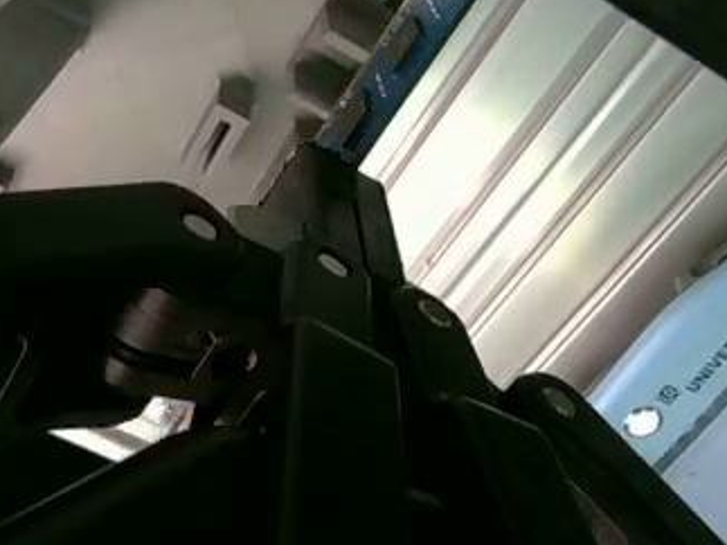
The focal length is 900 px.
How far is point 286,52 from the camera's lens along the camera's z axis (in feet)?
1.184

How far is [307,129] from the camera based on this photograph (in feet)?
1.237

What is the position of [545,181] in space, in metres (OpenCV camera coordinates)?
(0.079, -0.040, 0.405)

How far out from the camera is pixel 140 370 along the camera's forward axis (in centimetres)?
10.8

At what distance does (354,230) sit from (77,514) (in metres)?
0.078

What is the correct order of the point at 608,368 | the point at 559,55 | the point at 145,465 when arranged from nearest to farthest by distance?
the point at 145,465, the point at 559,55, the point at 608,368

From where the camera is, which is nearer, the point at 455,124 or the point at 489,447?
the point at 489,447

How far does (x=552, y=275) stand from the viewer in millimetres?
430

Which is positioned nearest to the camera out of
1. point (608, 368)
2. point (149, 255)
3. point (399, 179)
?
point (149, 255)

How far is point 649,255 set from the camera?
1.397 ft

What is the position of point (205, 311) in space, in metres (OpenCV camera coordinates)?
(-0.019, 0.005, 0.108)

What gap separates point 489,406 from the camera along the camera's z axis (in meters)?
0.108

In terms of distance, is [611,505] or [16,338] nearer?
[16,338]

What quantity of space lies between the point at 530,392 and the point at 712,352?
304 mm

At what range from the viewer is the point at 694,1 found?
21.7 centimetres

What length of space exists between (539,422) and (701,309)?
0.293 meters

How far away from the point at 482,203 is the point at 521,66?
0.064m

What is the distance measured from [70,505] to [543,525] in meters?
0.046

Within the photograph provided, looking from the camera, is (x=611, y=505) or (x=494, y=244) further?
(x=494, y=244)

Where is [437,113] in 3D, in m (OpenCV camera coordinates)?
(0.031, -0.068, 0.385)

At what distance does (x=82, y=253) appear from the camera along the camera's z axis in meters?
0.097

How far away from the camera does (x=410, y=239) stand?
41.6cm

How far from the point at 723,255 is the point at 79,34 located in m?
0.287
